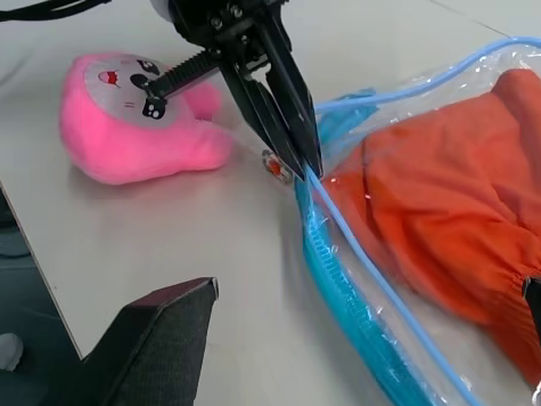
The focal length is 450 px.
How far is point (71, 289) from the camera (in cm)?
24.1
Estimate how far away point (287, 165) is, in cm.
22.2
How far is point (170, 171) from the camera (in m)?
0.263
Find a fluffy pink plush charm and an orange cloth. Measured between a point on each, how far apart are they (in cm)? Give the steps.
Fluffy pink plush charm: pixel (123, 139), depth ≈ 23.4 cm
Orange cloth: pixel (492, 191), depth ≈ 22.5 cm
Difference in the image plane ≈ 19.2 cm
Depth difference = 23.4 − 22.5 = 0.9 cm
Straight-line distance = √(difference in the image plane² + depth difference²) = √(19.2² + 0.9²) = 19.2 cm
